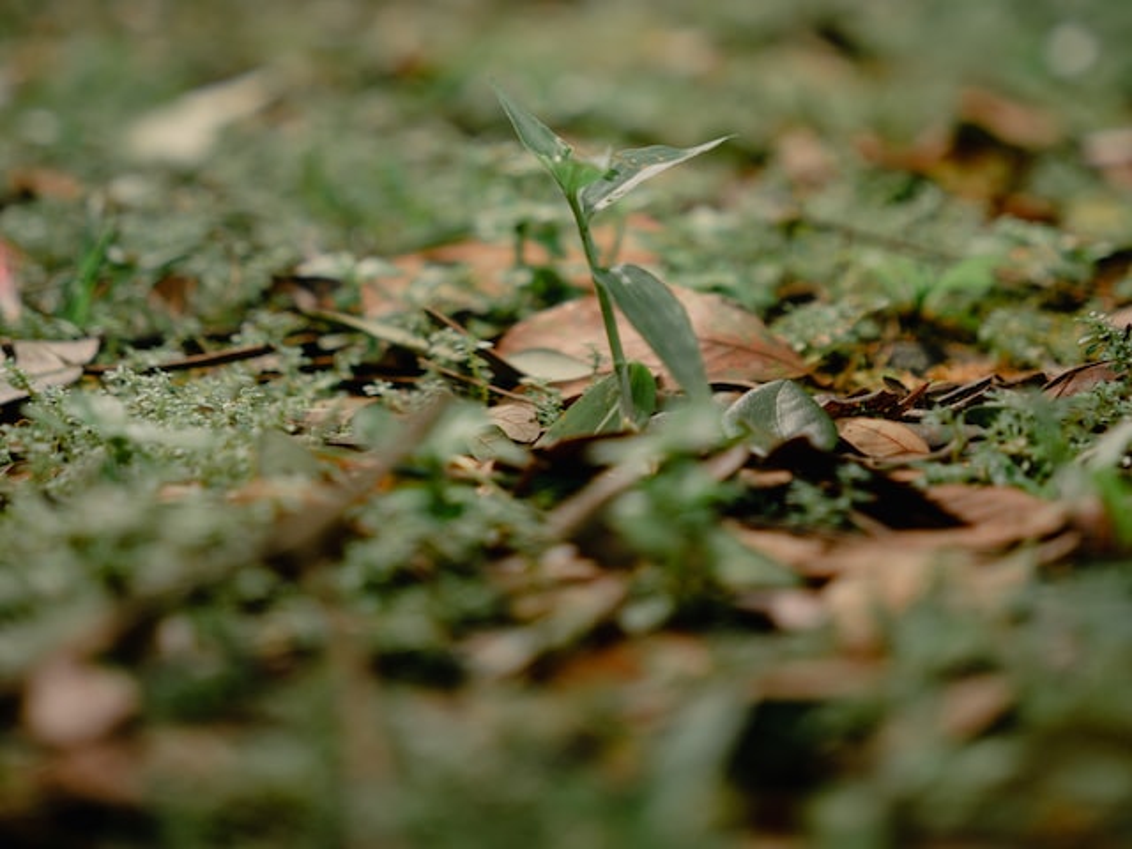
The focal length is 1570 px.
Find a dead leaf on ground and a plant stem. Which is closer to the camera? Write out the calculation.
Dead leaf on ground: at (711, 326), depth ≈ 45.1 cm
Plant stem: at (605, 310), depth ≈ 39.9 cm
Comparison: 39.9 < 45.1
Closer to the camera: plant stem
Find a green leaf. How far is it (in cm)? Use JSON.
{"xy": [635, 172], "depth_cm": 40.2}
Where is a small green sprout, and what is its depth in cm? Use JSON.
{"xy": [623, 278], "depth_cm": 38.7}
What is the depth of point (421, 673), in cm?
31.0
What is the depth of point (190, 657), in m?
0.31
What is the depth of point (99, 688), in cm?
29.5
